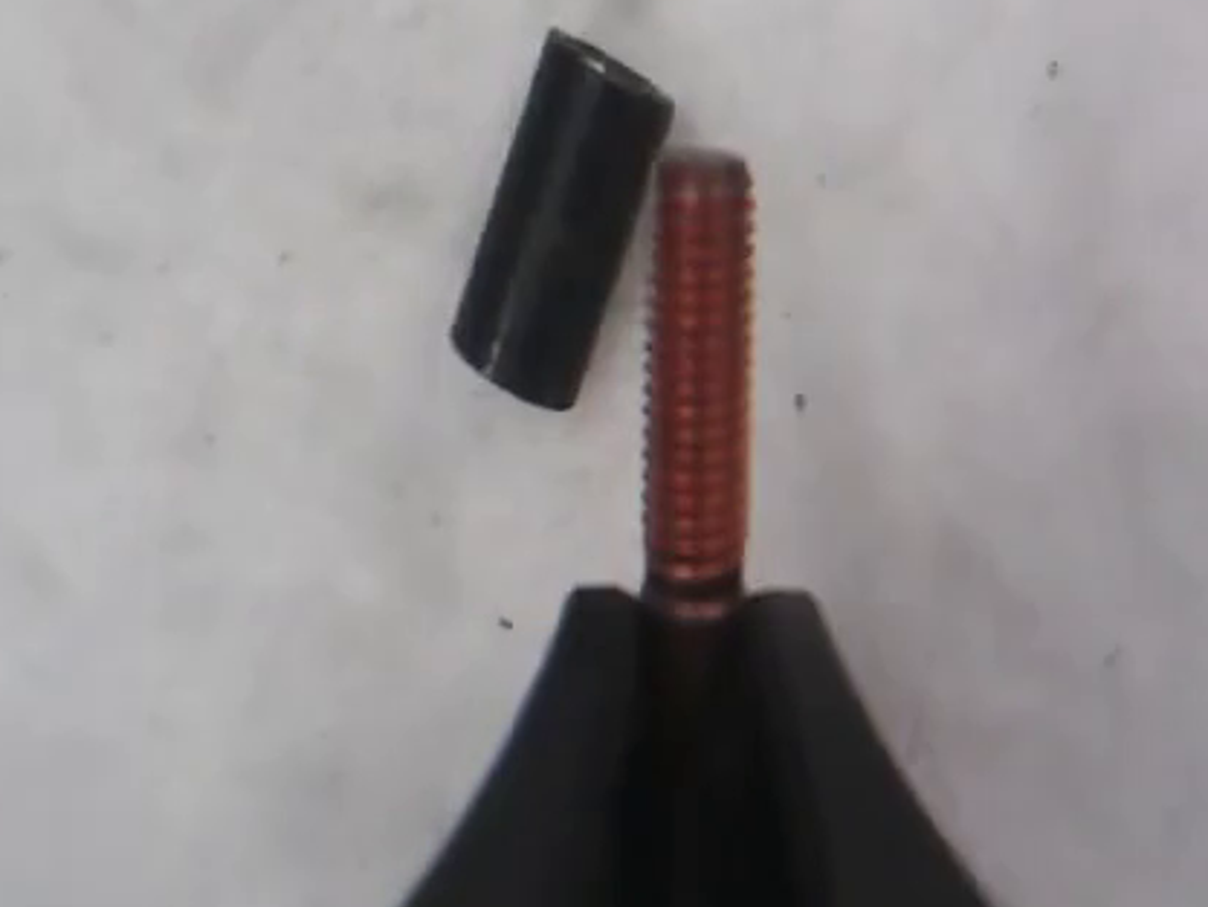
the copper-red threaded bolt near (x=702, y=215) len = 3.6 centimetres
